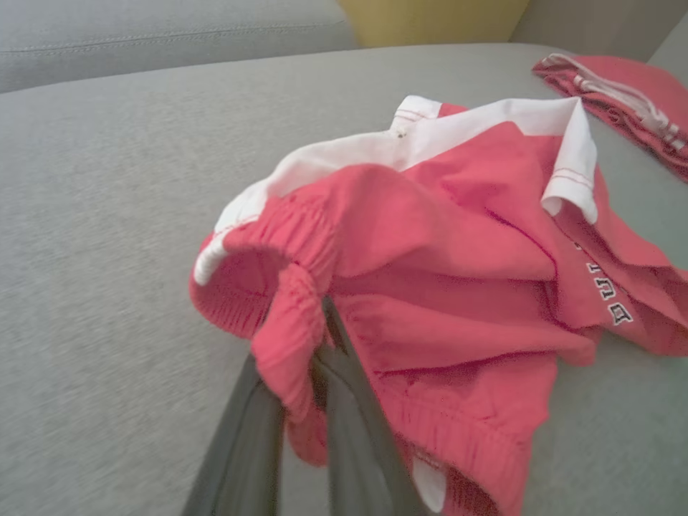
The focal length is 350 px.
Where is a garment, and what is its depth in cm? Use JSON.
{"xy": [436, 219], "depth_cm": 12.3}
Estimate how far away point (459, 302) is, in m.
0.136
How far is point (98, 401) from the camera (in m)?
0.136
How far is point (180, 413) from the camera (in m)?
0.138
